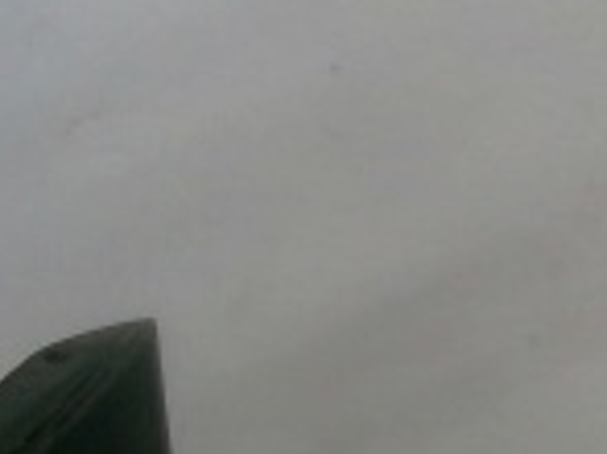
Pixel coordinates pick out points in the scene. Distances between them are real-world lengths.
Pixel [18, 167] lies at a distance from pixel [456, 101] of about four inches.
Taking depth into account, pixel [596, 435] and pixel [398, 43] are four inches apart.
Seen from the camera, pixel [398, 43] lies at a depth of eight inches.
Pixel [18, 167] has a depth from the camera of eight inches.
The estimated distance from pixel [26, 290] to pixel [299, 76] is three inches.
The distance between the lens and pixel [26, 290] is eight inches.
